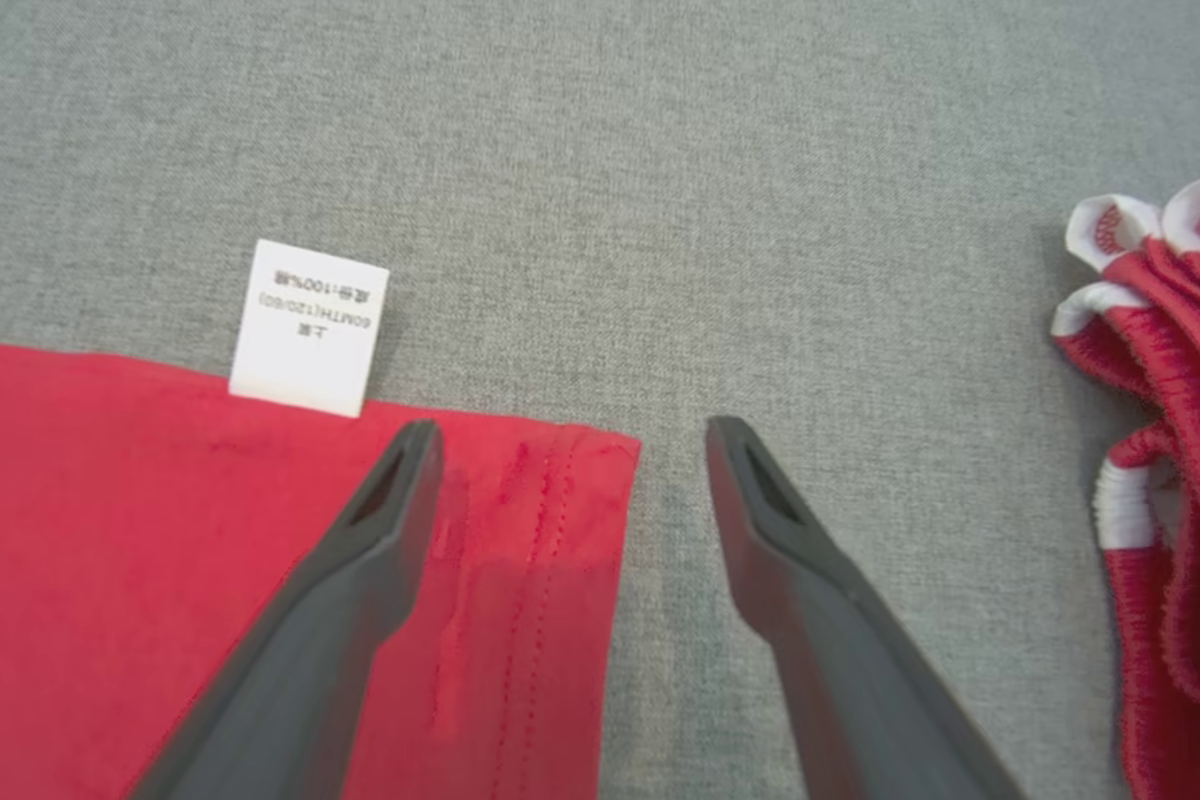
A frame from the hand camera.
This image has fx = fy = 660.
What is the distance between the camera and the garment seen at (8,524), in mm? It's 129 millimetres away.
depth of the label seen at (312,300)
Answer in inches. About 5.2 inches from the camera.
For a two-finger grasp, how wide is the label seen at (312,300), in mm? Looks like 26 millimetres.
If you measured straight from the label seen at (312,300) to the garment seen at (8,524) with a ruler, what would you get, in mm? Around 76 millimetres.
